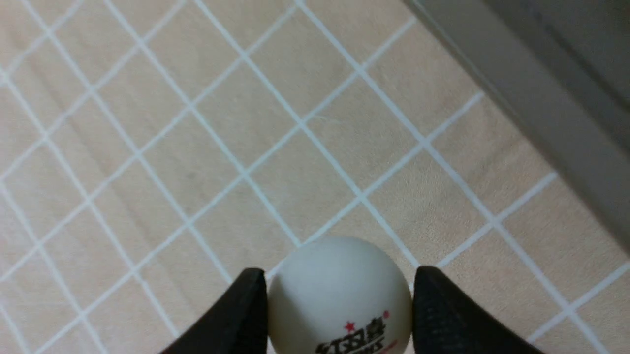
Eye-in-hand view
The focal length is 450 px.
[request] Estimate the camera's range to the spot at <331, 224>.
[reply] 223 millimetres.
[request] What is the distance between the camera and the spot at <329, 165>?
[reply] 225 millimetres.
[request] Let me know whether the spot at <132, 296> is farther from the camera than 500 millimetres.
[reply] No.
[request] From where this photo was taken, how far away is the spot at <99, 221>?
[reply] 249 millimetres.
